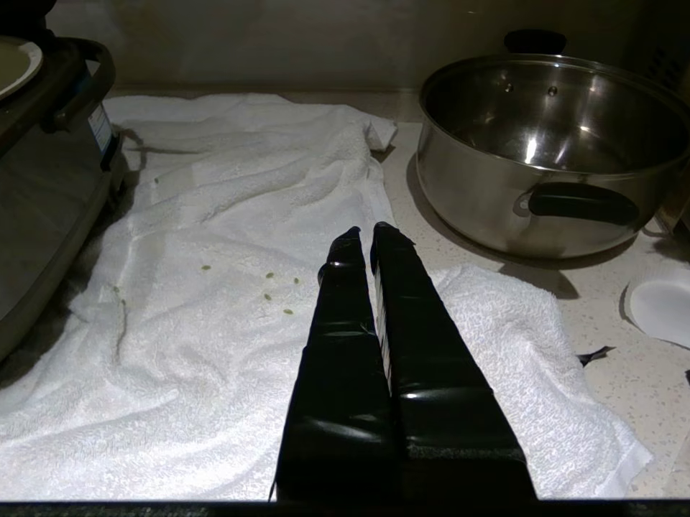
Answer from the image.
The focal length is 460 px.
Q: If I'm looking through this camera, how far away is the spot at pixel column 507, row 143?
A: 54.7 cm.
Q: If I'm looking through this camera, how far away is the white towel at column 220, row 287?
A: 41.4 cm.
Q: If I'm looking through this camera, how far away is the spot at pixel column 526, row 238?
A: 41.8 cm.
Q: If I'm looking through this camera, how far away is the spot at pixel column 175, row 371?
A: 35.4 cm.
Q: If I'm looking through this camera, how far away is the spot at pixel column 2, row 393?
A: 34.3 cm.
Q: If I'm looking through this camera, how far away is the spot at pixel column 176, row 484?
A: 29.8 cm.
